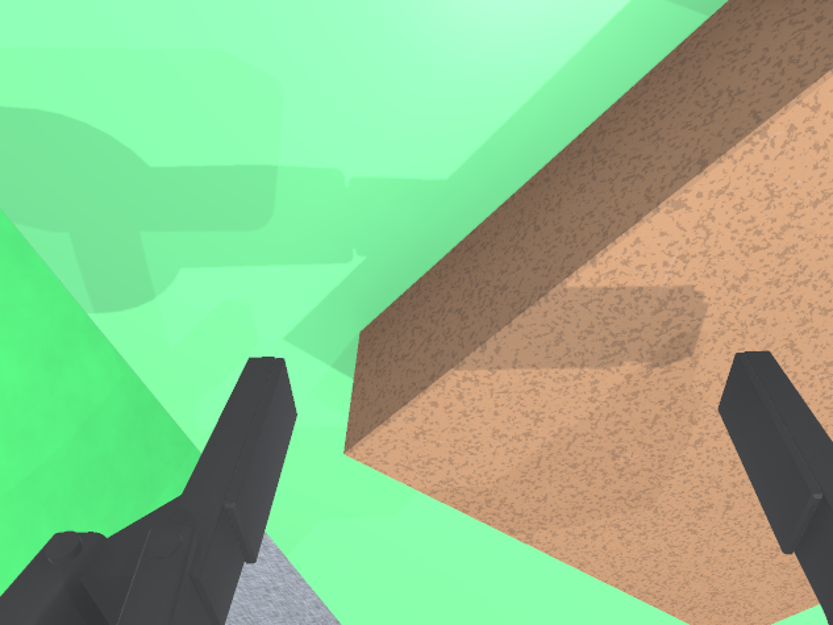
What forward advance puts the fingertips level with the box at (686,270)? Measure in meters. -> 0.015 meters
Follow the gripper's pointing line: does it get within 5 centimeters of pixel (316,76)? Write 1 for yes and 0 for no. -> 0
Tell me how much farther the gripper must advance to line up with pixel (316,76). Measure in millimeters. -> 63 millimeters
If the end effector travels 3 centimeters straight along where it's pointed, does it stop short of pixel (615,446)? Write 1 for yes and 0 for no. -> 0
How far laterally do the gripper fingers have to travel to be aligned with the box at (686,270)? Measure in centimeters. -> 4.0 centimeters to the right
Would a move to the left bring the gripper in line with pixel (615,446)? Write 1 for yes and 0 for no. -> 0
